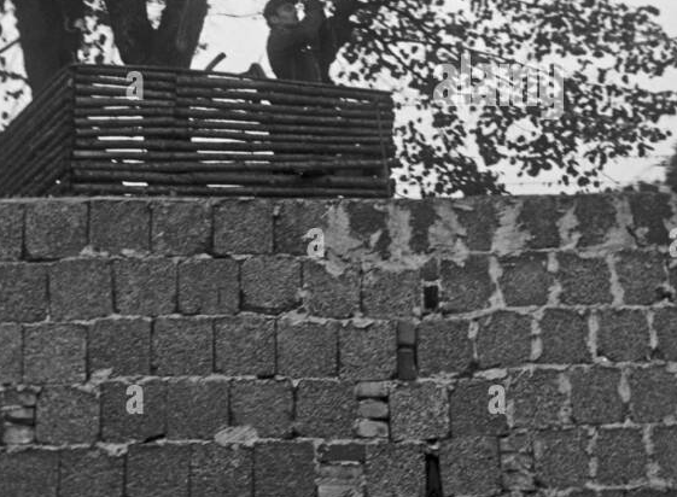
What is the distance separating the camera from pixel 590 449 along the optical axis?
7.28 meters

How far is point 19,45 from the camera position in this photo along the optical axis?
11459 mm

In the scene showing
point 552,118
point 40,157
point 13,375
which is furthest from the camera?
point 552,118

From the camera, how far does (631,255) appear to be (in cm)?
747

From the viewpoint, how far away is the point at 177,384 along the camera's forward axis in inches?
279

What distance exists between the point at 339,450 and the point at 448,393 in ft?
1.71

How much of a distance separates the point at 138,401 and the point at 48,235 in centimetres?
77

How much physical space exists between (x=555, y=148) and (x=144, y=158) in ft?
14.3

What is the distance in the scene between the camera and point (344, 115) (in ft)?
27.2

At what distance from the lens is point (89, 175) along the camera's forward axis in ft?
24.7

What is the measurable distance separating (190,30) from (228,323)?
14.4ft

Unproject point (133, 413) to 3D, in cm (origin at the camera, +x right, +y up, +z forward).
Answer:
(-82, -66, 704)

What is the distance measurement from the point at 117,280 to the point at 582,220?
6.63ft

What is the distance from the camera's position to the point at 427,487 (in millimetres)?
7177

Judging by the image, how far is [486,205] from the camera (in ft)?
24.3

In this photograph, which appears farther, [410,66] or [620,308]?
[410,66]

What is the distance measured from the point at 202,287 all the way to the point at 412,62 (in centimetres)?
472

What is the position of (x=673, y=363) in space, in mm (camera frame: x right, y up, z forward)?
(1466, -507, 7405)

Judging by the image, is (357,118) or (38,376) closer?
(38,376)

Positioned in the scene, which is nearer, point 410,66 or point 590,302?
point 590,302

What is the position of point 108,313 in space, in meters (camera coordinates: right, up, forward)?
(-0.93, -0.26, 7.10)

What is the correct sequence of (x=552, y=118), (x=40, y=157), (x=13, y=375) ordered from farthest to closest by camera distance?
1. (x=552, y=118)
2. (x=40, y=157)
3. (x=13, y=375)

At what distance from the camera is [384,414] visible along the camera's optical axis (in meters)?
7.20
